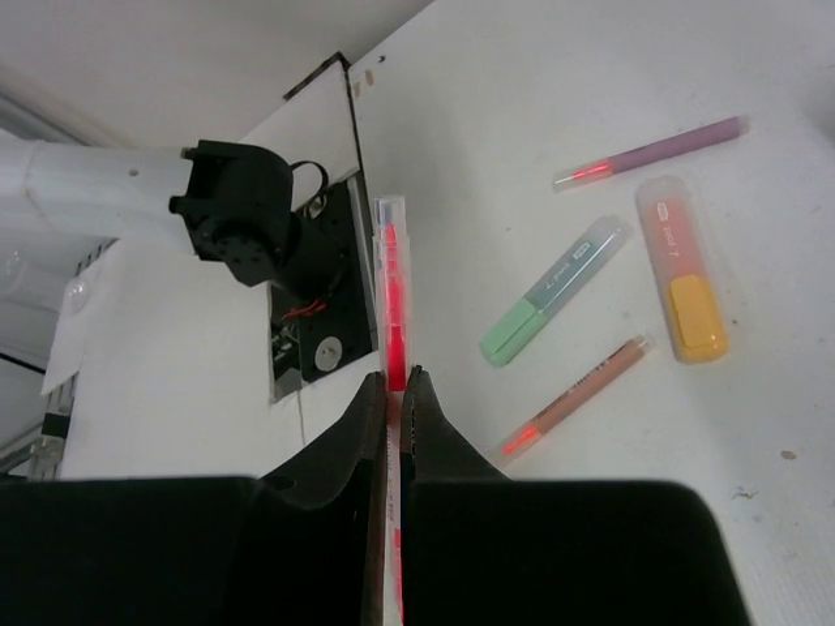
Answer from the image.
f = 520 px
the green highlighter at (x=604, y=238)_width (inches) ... 0.9
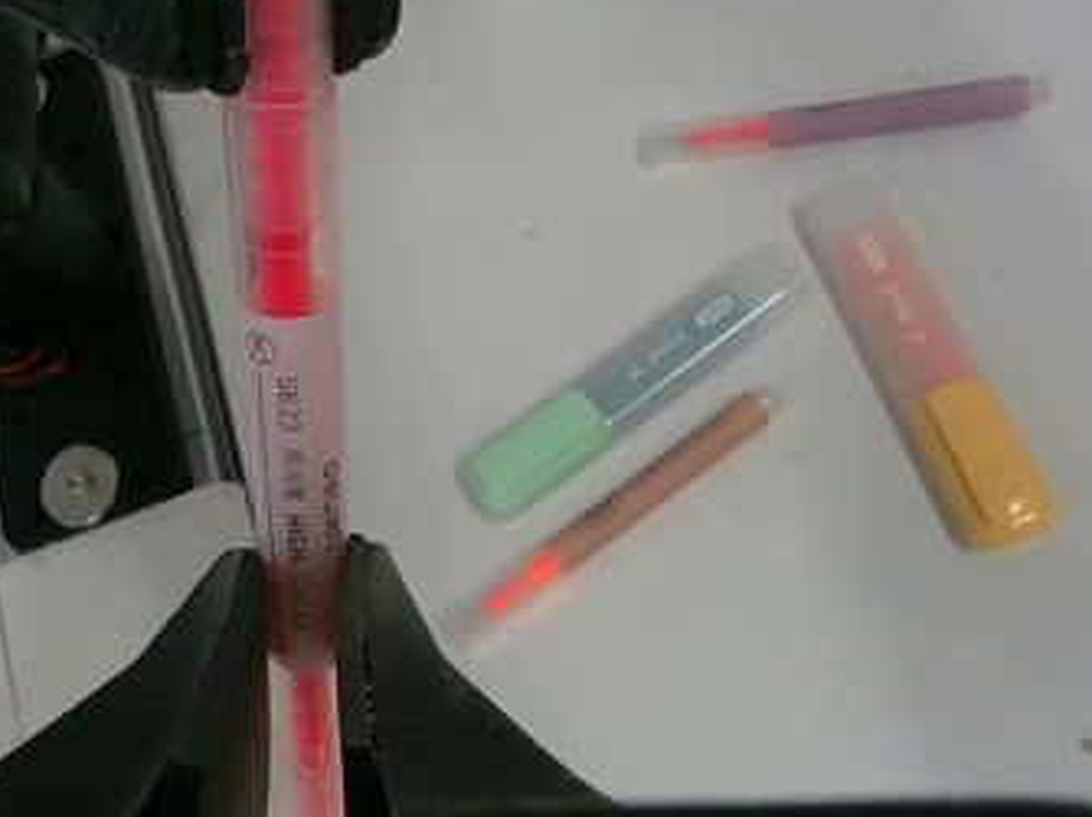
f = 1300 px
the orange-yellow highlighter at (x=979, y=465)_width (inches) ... 1.0
